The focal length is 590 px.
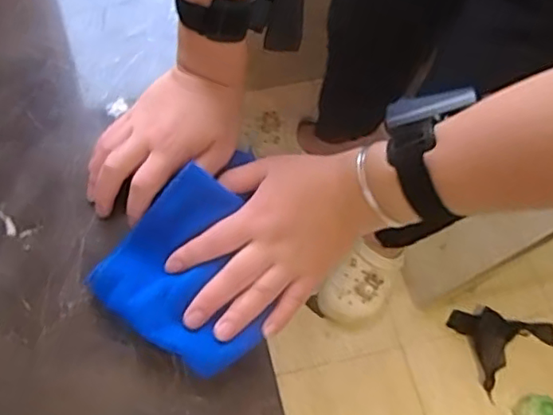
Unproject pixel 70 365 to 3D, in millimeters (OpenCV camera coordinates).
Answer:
(-148, 112, 427)

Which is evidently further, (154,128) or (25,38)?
(25,38)

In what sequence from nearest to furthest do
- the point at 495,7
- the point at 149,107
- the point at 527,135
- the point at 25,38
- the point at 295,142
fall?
the point at 527,135
the point at 149,107
the point at 25,38
the point at 495,7
the point at 295,142

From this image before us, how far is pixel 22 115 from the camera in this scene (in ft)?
1.611

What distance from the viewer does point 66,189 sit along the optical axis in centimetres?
47.1

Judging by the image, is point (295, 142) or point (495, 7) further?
point (295, 142)

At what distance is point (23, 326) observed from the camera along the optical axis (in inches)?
16.99

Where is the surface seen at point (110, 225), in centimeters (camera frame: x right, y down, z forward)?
(-13.2, 1.4, 46.5)

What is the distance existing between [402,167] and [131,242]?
0.652 ft

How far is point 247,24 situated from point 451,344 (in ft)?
2.959

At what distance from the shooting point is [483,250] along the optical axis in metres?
1.166

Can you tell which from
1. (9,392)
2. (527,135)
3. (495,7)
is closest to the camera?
(527,135)

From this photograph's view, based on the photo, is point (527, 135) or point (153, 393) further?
point (153, 393)

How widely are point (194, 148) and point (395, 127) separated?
0.505 ft

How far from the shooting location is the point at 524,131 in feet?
1.226

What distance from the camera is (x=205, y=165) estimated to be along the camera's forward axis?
458mm

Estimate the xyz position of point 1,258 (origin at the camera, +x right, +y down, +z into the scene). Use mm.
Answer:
(-212, 39, 445)

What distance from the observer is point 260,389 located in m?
0.439

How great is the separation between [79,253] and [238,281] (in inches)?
4.97

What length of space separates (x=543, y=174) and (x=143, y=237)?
26.4 centimetres

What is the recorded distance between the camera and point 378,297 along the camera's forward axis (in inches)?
45.42

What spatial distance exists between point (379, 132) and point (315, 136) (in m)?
0.122

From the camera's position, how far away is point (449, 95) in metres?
0.451
